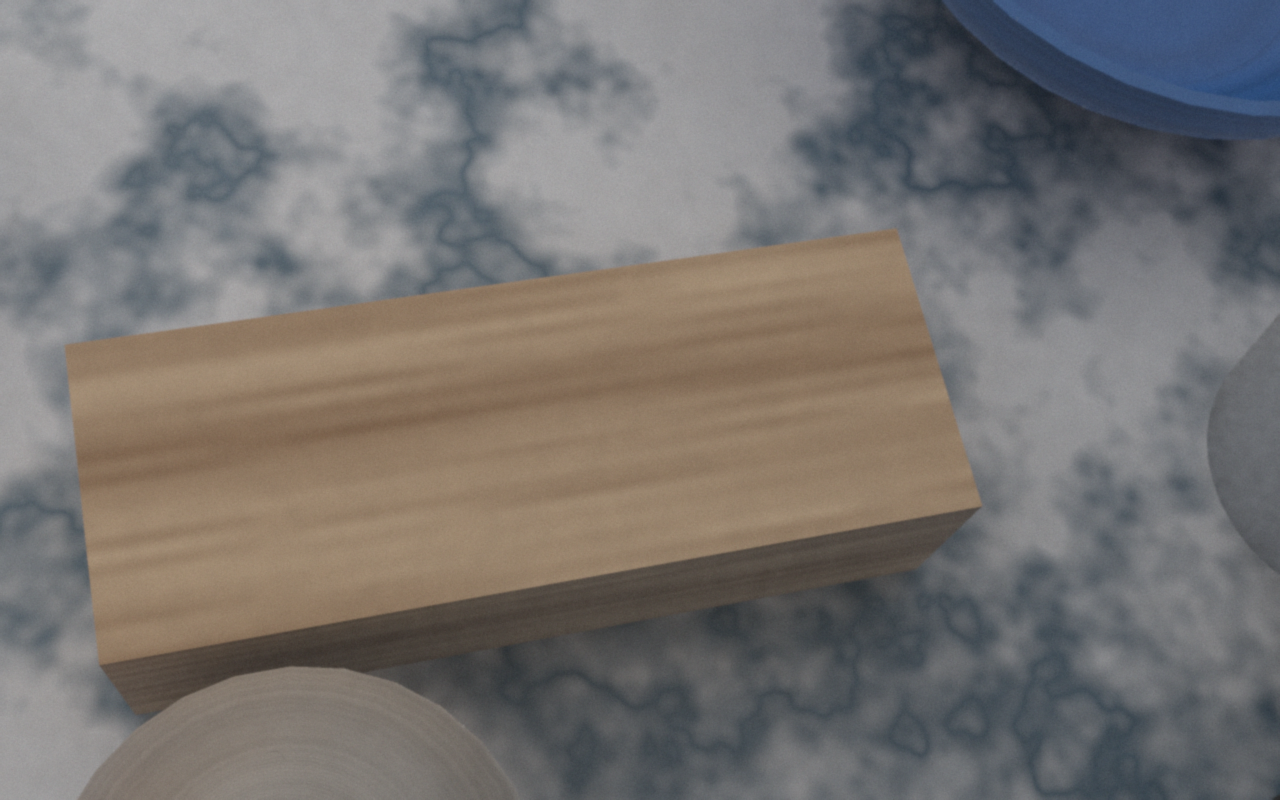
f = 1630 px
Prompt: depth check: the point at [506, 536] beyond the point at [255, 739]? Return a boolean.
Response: True

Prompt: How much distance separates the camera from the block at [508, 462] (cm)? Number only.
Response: 24.6

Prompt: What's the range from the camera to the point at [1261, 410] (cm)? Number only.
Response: 27.9

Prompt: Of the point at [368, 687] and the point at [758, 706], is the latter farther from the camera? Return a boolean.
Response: True

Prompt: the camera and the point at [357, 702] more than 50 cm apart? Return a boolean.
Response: False

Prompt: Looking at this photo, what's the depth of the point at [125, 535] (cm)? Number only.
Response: 23.4

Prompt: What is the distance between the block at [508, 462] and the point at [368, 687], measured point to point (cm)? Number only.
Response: 4.4

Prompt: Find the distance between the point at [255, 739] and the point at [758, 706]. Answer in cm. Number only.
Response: 9.9

